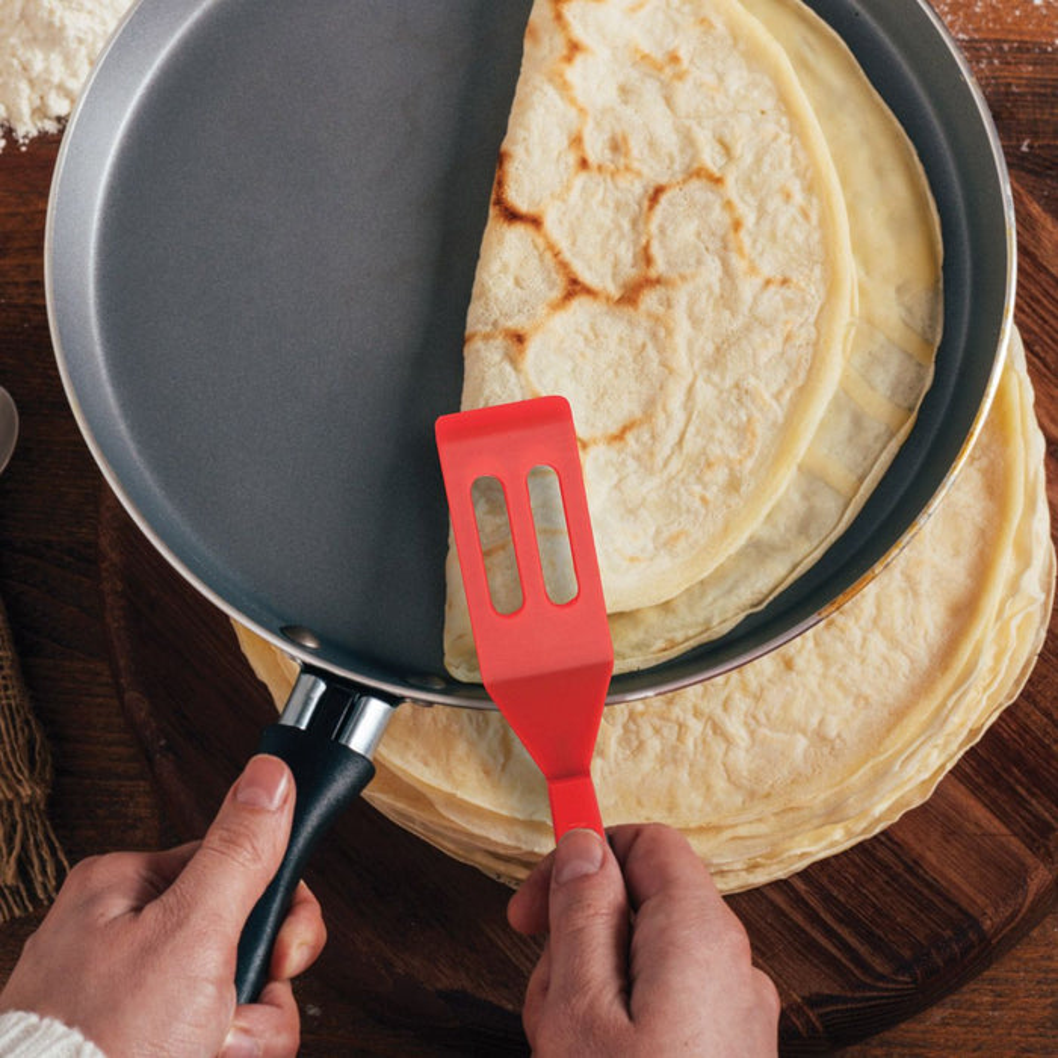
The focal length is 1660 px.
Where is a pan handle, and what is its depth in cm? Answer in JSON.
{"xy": [318, 798], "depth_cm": 51.1}
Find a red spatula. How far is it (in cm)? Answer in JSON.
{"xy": [540, 629], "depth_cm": 51.0}
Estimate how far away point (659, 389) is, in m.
0.56
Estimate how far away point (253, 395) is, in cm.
58.1
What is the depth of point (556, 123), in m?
0.58
